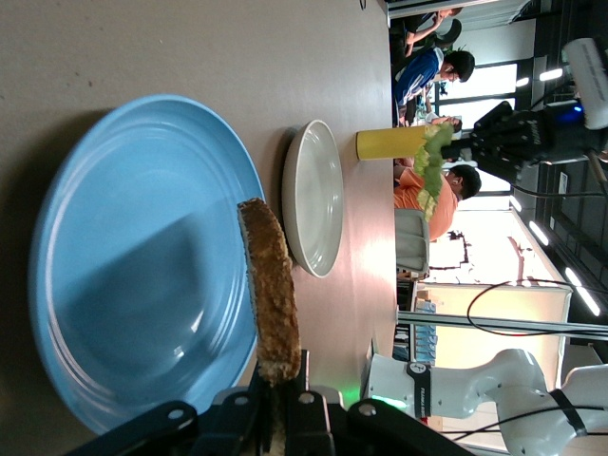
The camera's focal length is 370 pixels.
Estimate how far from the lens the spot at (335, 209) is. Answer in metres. 0.569
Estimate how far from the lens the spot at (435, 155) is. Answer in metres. 0.547
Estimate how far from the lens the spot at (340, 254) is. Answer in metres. 0.666
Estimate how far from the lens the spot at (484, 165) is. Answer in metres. 0.523
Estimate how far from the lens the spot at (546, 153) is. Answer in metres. 0.474
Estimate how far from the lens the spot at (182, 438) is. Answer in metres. 0.106
